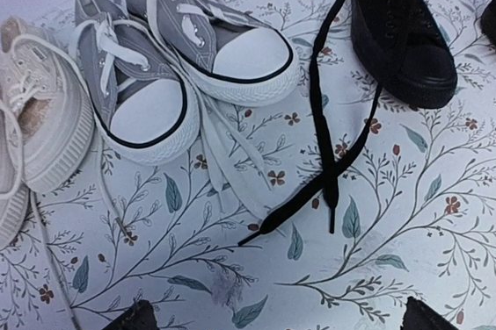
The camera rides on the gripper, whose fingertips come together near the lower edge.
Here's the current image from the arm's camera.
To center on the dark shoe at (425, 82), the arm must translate right.
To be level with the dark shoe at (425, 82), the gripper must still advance 15.9 centimeters.
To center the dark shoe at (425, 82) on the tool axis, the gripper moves 11.5 centimeters right and 5.9 centimeters up.
